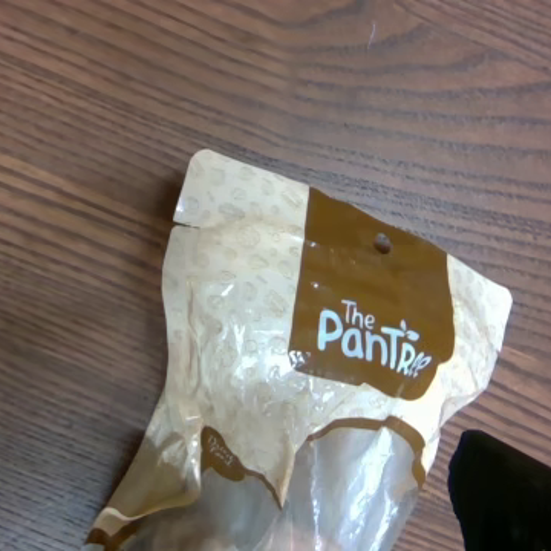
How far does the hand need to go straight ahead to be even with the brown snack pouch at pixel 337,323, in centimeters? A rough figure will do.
roughly 7 centimeters

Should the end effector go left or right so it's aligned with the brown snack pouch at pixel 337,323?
right

